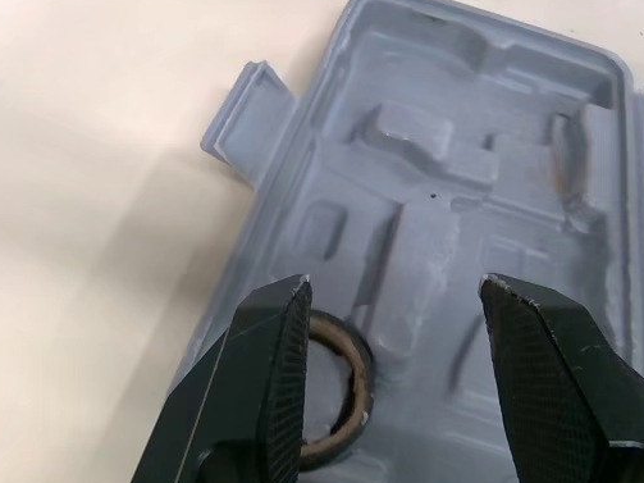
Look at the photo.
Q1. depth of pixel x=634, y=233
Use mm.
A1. 157 mm

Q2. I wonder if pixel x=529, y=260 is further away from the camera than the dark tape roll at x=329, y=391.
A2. yep

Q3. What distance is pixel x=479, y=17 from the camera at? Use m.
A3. 0.206 m

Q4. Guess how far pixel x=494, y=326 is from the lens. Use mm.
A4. 87 mm

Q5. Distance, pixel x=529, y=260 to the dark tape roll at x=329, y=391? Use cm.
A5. 7.9 cm

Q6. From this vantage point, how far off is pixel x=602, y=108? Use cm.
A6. 18.9 cm

